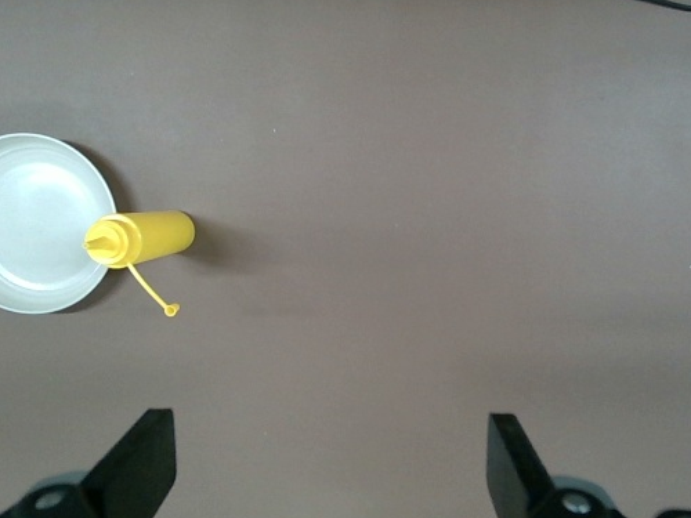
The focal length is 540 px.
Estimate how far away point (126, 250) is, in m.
0.451
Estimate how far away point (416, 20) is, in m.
0.573
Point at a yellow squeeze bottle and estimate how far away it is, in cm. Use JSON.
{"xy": [120, 241], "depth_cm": 44.8}
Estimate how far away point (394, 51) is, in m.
0.576
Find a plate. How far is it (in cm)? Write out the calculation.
Position in the image: (22, 199)
Edges: (13, 311), (37, 134)
Size in the image = √((37 − 13)² + (311 − 134)²) = 179 px
True size ≈ 20.0 cm
Depth = focal length × true size / size in the image = 540 × 20.0 / 179 = 60.3 cm
